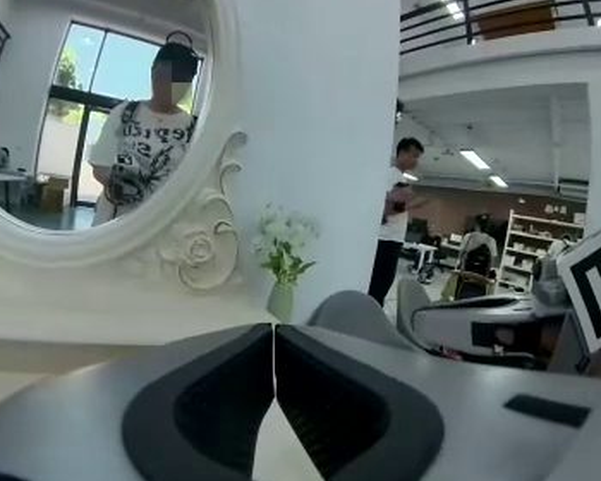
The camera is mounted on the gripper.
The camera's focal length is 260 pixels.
Question: How much greater is the camera distance to the spot at pixel (100,155) than to the spot at pixel (36,241)?
Answer: 5.6 cm

Question: which of the spot at pixel (388,169) and the spot at pixel (91,7) does the camera see from farther away
Answer: the spot at pixel (388,169)

Question: Distance of the spot at pixel (411,24) from the lens?
Answer: 258.8 cm

